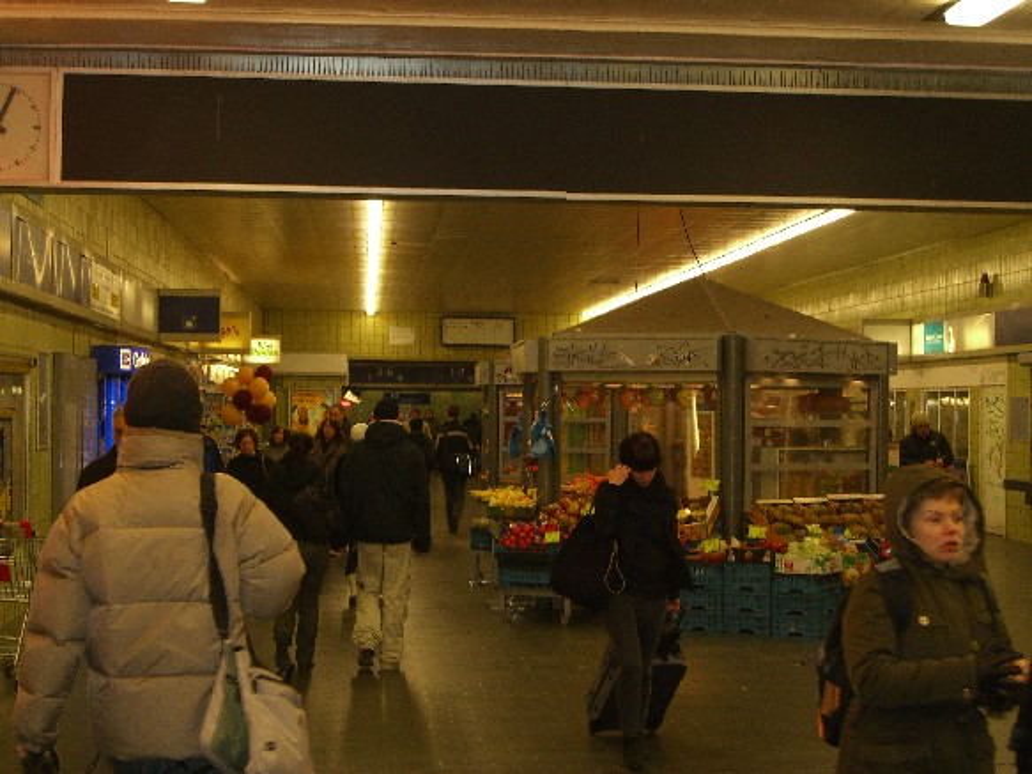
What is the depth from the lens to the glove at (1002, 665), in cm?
490.0
